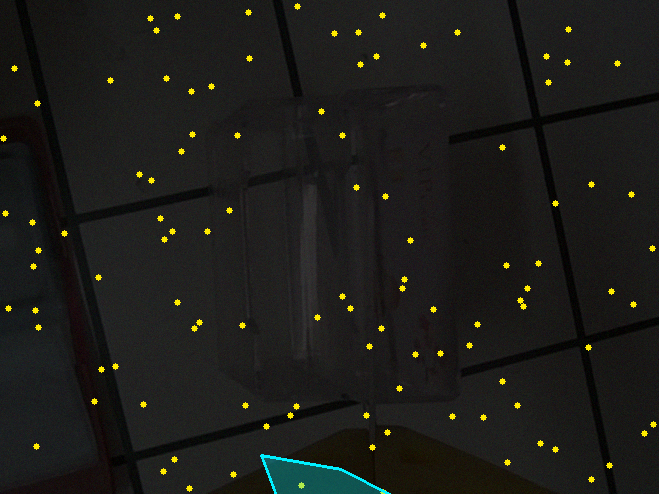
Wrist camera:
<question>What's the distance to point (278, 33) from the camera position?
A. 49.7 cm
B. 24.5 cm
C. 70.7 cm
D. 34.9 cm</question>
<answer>B</answer>
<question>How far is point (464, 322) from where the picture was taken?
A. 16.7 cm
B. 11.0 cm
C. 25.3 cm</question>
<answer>C</answer>
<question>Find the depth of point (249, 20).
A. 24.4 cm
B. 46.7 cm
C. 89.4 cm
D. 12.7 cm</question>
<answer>A</answer>
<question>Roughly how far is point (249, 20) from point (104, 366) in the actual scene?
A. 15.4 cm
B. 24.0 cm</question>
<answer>A</answer>
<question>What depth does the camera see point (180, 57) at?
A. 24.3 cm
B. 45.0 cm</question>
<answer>A</answer>
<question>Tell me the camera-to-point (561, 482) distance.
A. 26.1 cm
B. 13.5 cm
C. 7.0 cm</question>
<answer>A</answer>
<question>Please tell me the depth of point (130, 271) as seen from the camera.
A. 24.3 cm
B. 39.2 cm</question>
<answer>A</answer>
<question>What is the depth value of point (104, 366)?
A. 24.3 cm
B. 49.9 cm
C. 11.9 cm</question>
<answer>A</answer>
